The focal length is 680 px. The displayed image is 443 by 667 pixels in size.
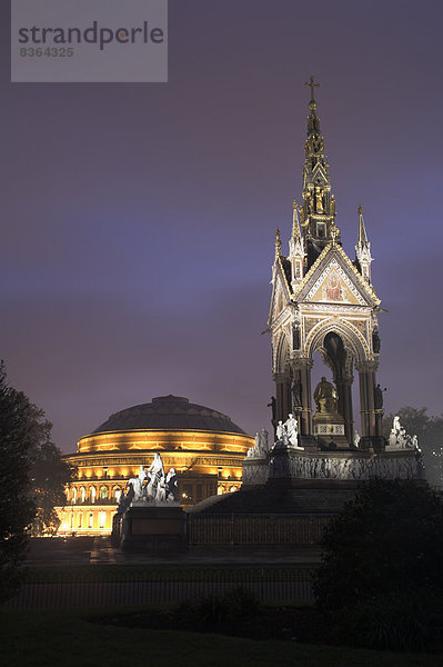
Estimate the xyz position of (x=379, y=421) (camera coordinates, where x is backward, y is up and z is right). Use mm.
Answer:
(-43844, -5686, 10156)

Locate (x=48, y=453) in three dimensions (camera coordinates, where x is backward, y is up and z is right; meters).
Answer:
(-67.31, -11.80, -17.13)

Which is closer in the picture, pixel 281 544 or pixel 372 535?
pixel 372 535

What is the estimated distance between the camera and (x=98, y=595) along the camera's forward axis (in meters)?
16.8

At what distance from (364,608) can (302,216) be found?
4080 centimetres

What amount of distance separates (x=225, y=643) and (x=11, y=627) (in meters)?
4.15

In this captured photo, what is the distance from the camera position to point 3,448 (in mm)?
14047

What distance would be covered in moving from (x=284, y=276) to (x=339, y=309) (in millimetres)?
4443

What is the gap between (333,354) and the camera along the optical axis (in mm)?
50000

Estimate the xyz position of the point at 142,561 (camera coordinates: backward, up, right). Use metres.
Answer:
(-24.75, -8.30, -2.87)

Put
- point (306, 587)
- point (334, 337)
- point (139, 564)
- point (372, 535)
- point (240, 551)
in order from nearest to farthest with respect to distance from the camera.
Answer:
point (372, 535) < point (306, 587) < point (139, 564) < point (240, 551) < point (334, 337)

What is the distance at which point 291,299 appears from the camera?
45156 mm

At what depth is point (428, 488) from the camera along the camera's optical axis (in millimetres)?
15297

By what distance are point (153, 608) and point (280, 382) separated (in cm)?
3530

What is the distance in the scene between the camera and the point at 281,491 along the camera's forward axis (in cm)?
3759

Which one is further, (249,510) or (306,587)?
(249,510)

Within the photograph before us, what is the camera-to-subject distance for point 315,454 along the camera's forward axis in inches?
1607

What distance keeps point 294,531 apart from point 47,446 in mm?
41906

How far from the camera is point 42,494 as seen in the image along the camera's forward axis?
66688 mm

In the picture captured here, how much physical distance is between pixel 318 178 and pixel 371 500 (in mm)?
40184

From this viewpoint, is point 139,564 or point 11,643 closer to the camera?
point 11,643

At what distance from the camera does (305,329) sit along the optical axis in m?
45.1

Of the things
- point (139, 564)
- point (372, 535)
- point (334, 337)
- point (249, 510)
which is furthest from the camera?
point (334, 337)
